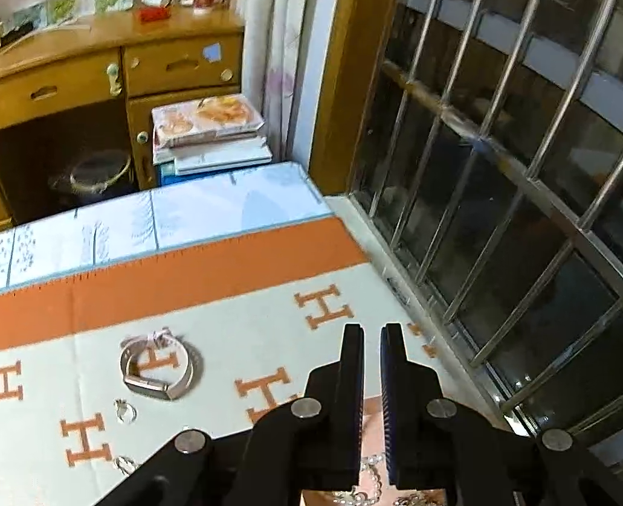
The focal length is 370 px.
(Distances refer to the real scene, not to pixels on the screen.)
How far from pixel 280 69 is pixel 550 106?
0.766 metres

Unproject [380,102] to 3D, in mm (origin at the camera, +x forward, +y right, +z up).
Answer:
(827, 157, 360)

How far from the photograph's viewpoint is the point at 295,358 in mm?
327

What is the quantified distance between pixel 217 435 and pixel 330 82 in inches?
31.32

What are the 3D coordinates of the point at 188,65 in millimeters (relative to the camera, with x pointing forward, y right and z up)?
(893, -353, 505)

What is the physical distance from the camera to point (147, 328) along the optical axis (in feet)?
1.080

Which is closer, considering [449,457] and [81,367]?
[449,457]

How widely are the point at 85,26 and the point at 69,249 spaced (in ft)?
3.302

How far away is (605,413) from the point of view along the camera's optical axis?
0.402m

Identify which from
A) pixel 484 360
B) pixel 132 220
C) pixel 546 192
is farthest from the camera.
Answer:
pixel 484 360

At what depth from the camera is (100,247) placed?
390 mm

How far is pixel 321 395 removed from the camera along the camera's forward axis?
0.089m

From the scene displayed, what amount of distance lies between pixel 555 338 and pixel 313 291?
415 mm

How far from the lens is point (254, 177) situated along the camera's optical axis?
505 mm

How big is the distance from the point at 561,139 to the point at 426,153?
0.311 metres

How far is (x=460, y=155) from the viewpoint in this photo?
0.625 metres

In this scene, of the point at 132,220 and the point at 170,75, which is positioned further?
the point at 170,75

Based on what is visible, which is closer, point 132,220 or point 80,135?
point 132,220

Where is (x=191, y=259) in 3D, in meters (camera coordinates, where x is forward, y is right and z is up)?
(0.393, -0.131, -0.007)

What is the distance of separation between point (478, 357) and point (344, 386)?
698 mm

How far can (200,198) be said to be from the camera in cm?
46.4

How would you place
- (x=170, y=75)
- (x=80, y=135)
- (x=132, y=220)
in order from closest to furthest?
1. (x=132, y=220)
2. (x=170, y=75)
3. (x=80, y=135)

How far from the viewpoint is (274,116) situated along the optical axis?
1094 millimetres
